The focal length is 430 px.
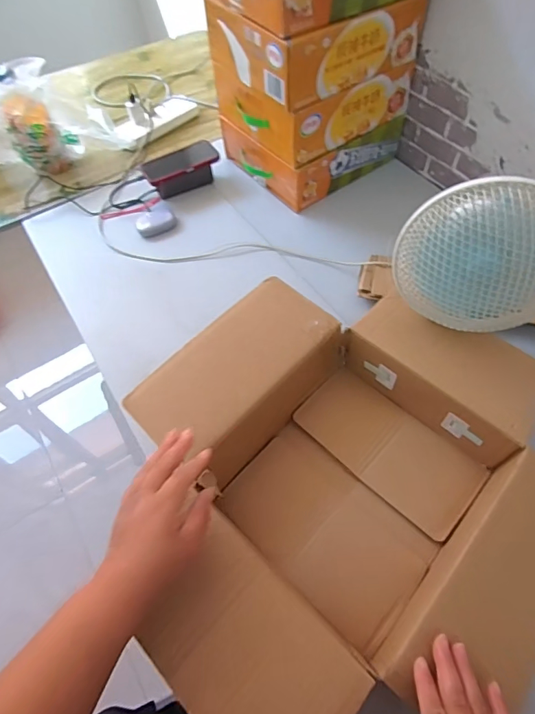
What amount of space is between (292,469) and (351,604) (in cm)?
17.8

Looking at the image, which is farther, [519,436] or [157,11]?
[157,11]

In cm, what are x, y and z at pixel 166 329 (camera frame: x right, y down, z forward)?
(-18.7, -5.1, 80.4)

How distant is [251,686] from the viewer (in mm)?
400

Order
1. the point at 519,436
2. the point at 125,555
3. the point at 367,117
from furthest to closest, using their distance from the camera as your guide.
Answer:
the point at 367,117, the point at 519,436, the point at 125,555

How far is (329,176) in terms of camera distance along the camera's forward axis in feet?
2.936

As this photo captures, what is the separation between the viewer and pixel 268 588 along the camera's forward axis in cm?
44.7

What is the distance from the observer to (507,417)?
1.766 feet

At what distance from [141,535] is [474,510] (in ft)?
1.366

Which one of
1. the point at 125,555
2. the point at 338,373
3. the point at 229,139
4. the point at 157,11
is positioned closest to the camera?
the point at 125,555

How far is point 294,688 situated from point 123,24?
2218mm

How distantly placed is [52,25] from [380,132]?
1.527 m

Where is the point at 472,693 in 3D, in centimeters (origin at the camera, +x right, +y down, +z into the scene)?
(18.5, 30.4, 39.5)

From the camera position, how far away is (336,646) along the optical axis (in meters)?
0.422

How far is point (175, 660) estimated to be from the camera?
415 mm

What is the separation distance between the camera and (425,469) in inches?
23.90

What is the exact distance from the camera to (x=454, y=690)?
391 mm

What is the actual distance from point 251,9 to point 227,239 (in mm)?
381

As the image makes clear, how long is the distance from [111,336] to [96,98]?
0.822 meters

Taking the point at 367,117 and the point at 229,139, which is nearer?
the point at 367,117

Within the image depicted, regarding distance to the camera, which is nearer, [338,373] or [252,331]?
[252,331]

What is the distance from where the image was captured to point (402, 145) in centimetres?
96.4

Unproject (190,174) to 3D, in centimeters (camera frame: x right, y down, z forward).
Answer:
(-16.7, -39.6, 93.5)
